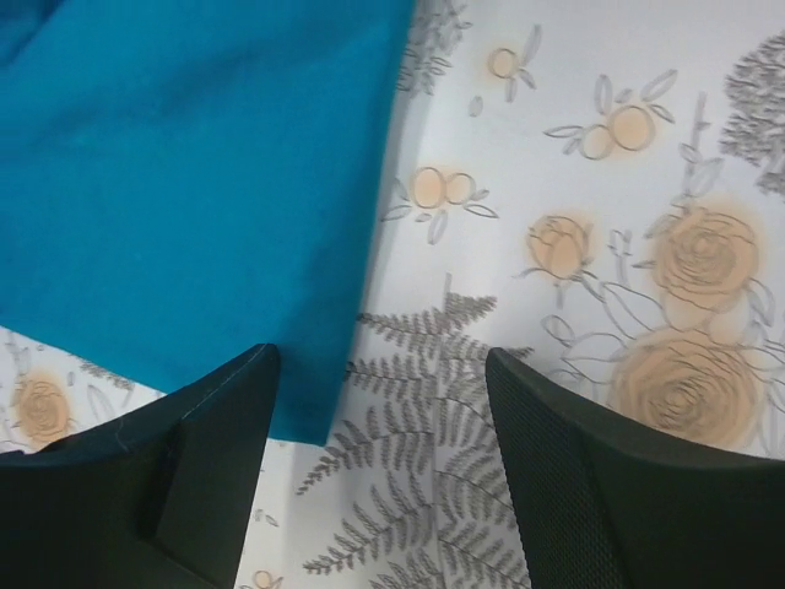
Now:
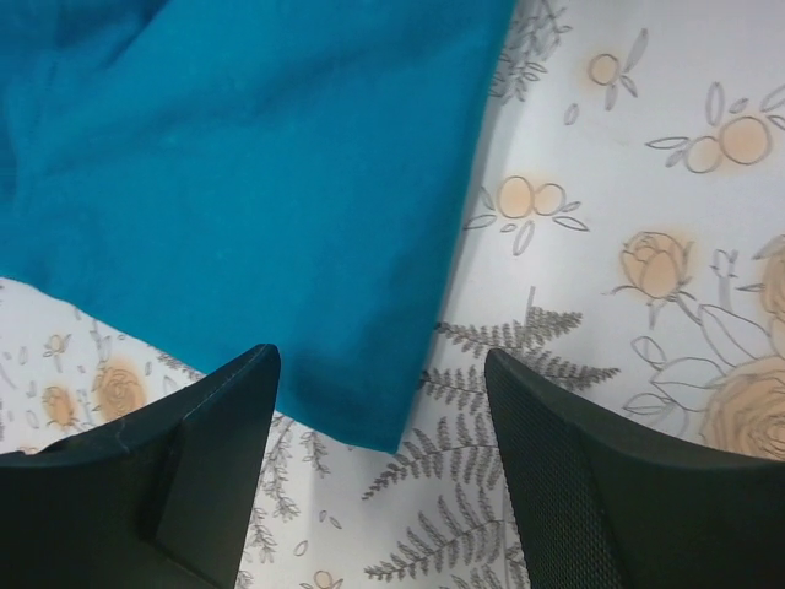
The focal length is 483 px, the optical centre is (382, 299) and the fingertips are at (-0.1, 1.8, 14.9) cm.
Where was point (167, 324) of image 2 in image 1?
[88, 331]
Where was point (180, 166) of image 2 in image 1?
[93, 166]
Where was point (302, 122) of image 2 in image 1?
[211, 119]
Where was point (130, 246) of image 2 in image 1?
[44, 251]
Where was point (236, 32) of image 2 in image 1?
[140, 27]
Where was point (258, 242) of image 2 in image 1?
[176, 241]
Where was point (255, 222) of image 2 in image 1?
[173, 221]
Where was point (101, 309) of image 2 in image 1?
[16, 320]
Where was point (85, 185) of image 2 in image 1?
out of view
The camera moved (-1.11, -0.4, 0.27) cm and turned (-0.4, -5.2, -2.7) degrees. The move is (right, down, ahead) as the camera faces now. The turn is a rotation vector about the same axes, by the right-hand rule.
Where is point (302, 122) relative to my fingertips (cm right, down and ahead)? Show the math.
Same point in image 1: (211, 119)
Lens distortion: small
With the camera's turn undone = (211, 119) rotated by (0.4, 5.2, 2.7) degrees = (267, 113)
Shift in x = 267 - 302 = -35 px
Pixels from centre = 267 - 382 = -115 px
Depth = (focal length * move right - pixels from centre * move ahead) / shift = (483 * (-1.11) - (-115) * 0.27) / (-35) = (-536.13 - (-31.05)) / (-35) = -505.08 / (-35) = 14.4 cm
Right of the camera = (x - centre x) * depth / focal length = (302 - 382) * 14.4 / 483 = -2.4 cm
Down from the camera = (y - centre y) * depth / focal length = (122 - 299) * 14.4 / 483 = -5.3 cm
From the fingertips = (right, down, depth) - fingertips = (-2.4, -5.3, 14.4) - (-0.1, 1.8, 14.9) = (-2.3, -7.1, -0.5) cm
Would closing now pinch that exact spot? no
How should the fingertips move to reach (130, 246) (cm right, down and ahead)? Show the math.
Same point in image 1: (44, 251)
Lens distortion: small, but the parallax is too slight for a reliable depth
Depth by eye: about 18.5 cm
Right of the camera: about -9.8 cm
Down from the camera: about -2.1 cm
From the fingertips = (right, down, depth) - fingertips = (-9.8, -2.1, 18.5) - (-0.1, 1.8, 14.9) = (-9.7, -3.9, 3.6) cm
Would closing now pinch that exact spot? no
